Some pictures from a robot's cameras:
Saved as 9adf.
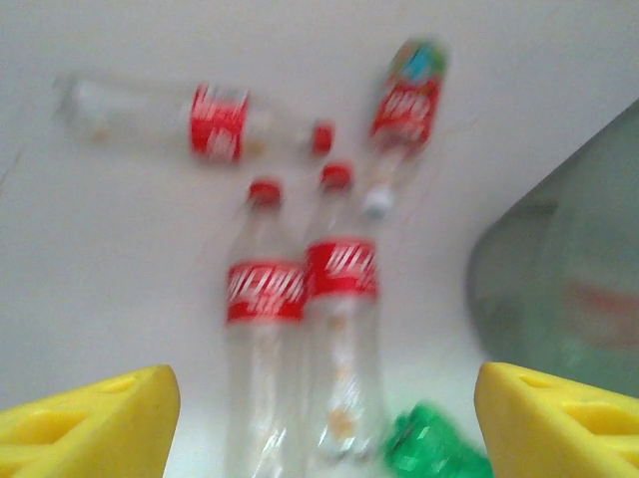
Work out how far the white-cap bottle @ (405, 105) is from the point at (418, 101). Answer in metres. Around 0.015 m, point to point.
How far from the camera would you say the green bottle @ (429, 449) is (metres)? Somewhere near 0.275 m.
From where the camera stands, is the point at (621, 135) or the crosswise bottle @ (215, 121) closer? The point at (621, 135) is closest.
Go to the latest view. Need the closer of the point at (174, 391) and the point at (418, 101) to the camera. The point at (174, 391), it seems.
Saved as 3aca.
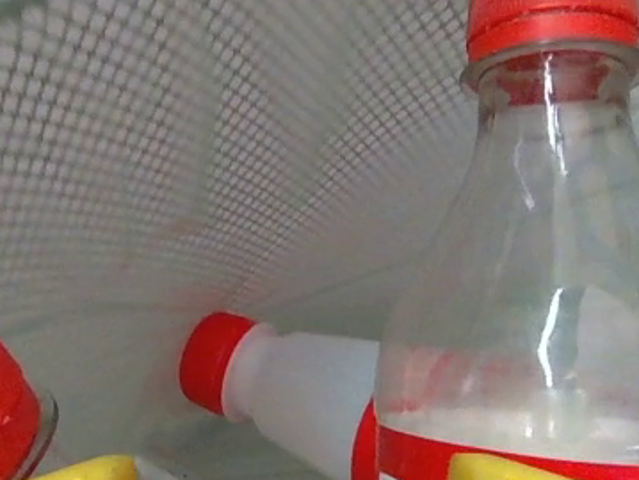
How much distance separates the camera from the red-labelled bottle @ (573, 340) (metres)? Approximately 0.105 m.
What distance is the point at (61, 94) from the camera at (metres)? That's 0.110 m.
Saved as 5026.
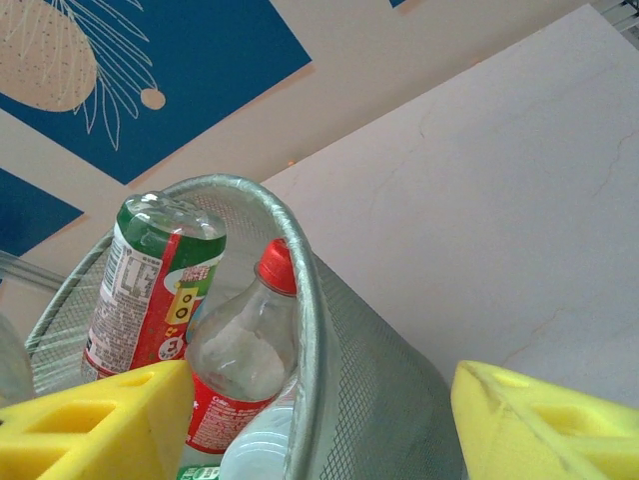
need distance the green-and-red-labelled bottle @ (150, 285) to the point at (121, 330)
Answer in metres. Roughly 0.033 m in a straight line.
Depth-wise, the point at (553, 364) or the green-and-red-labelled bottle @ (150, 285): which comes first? That's the green-and-red-labelled bottle @ (150, 285).
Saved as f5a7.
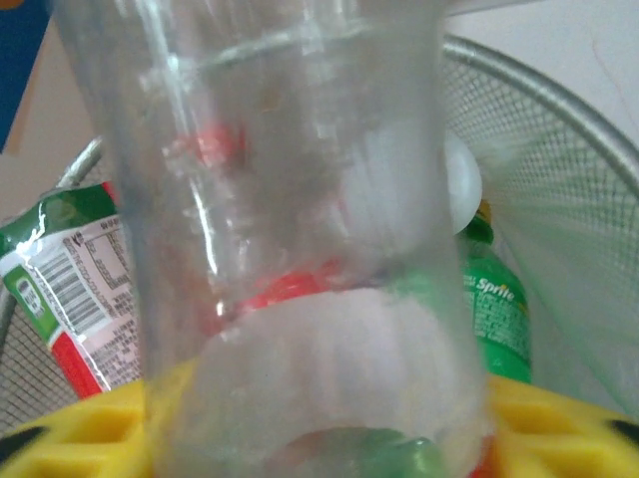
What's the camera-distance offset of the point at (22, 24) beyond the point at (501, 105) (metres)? Around 0.353 m, I think.
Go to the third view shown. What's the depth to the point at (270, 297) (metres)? Its depth is about 0.211 m.
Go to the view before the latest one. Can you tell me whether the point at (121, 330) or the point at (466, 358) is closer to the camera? The closer one is the point at (121, 330).
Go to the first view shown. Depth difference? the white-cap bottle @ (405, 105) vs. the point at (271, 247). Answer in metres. by 0.054 m
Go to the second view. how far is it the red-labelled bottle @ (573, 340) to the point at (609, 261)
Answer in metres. That's roughly 0.015 m.
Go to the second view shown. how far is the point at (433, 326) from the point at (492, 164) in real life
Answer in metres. They're about 0.030 m apart.
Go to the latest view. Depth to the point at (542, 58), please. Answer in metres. Estimated at 0.416 m.
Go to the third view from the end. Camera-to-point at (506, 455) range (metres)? 0.100 m or so.
